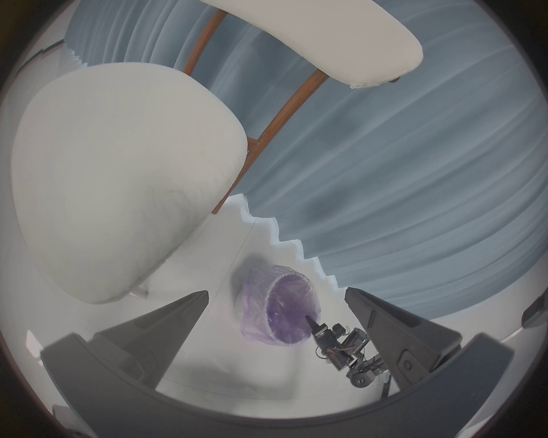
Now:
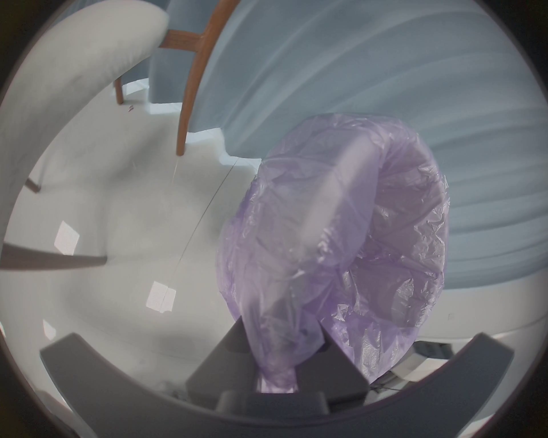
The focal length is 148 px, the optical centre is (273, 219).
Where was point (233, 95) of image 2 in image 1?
[260, 172]
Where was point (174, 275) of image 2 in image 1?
[208, 312]
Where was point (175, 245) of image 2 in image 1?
[211, 287]
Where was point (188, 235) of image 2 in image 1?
[221, 279]
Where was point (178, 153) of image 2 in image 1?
[213, 212]
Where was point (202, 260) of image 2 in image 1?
[231, 301]
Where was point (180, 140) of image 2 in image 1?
[219, 203]
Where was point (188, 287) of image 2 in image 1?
[220, 324]
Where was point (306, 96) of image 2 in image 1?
[314, 177]
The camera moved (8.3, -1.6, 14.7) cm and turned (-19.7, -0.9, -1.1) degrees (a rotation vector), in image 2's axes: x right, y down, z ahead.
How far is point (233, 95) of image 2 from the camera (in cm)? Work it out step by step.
Match in image 1: (260, 172)
Lens distortion: too large to triangulate
Depth by eye ≈ 36.9 cm
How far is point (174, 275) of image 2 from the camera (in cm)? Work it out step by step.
Match in image 1: (208, 312)
Lens distortion: too large to triangulate
Depth by eye ≈ 40.1 cm
